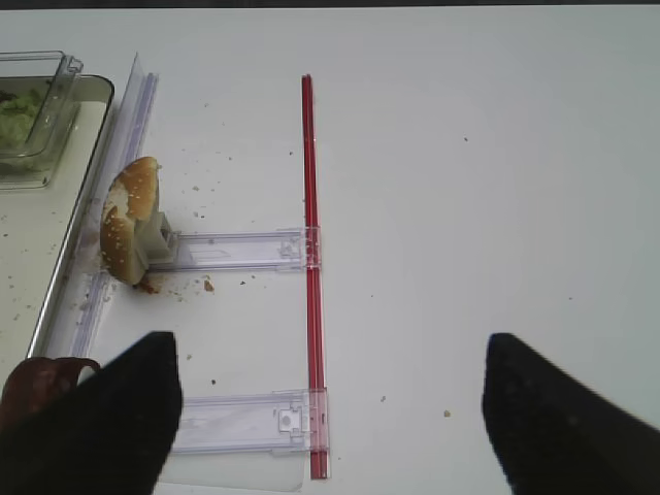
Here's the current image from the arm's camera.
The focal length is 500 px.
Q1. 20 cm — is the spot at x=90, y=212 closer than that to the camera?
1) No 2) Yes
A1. 1) No

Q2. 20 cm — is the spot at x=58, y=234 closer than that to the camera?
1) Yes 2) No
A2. 2) No

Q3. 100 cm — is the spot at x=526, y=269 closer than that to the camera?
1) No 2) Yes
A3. 2) Yes

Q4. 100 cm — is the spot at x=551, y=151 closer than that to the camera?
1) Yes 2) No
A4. 1) Yes

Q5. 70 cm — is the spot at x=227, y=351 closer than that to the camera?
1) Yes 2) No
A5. 1) Yes

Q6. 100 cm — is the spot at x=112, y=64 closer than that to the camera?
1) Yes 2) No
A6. 1) Yes

